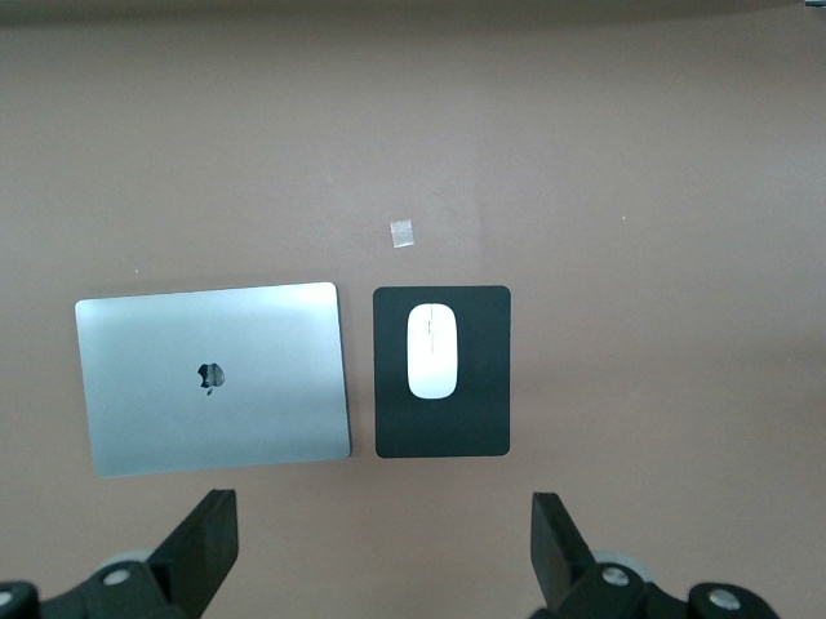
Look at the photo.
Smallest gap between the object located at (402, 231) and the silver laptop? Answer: around 3.3 inches
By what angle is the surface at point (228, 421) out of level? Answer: around 1 degree
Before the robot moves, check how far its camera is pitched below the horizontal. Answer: around 87 degrees
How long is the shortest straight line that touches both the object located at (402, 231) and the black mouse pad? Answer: around 1.8 inches
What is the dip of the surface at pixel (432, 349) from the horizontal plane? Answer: around 0 degrees
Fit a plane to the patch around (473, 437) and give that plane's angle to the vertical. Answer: around 89 degrees
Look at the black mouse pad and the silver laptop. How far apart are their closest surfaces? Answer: around 1.2 inches
